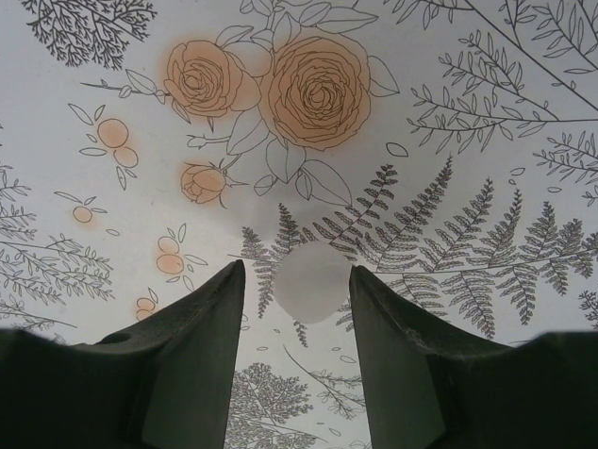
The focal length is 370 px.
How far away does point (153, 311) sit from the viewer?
184 mm

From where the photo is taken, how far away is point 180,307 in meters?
0.097

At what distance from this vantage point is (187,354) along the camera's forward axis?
7.5 centimetres

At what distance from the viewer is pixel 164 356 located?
2.46 inches

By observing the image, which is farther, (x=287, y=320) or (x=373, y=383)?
(x=287, y=320)

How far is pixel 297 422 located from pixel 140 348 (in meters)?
0.180

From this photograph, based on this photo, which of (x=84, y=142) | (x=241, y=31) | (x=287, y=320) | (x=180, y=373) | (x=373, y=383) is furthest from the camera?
(x=287, y=320)

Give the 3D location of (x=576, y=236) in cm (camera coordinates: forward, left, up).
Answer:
(14.9, -11.3, -0.5)

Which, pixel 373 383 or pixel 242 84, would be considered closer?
pixel 373 383

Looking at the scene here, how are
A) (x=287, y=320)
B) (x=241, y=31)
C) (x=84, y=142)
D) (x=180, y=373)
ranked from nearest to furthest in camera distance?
(x=180, y=373) < (x=241, y=31) < (x=84, y=142) < (x=287, y=320)

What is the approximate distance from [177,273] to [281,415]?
10.7 cm

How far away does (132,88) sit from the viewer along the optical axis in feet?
0.445

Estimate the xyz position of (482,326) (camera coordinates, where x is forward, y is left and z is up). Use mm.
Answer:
(173, -86, -48)

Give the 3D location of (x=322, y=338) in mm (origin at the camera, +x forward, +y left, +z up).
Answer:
(183, -11, -56)

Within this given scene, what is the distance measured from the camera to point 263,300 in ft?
0.576

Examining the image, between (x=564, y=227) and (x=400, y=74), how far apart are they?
92 mm

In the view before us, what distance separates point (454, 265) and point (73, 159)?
165 mm

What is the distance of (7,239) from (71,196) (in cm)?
4.4

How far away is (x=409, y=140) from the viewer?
0.136 metres

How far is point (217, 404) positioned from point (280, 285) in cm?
7.2

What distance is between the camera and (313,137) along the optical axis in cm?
13.9

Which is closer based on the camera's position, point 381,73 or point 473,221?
point 381,73

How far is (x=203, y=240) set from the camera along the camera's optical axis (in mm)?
163
